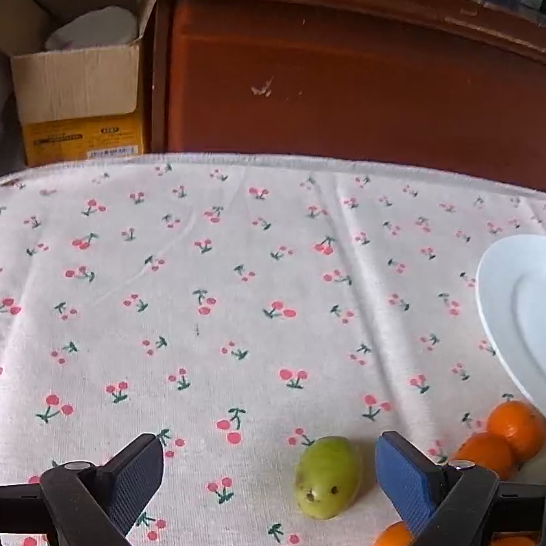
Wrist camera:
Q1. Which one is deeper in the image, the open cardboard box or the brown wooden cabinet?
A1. The open cardboard box.

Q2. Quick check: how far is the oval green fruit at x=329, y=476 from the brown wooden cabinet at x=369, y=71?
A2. ~26.9 cm.

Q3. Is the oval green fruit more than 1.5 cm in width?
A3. Yep.

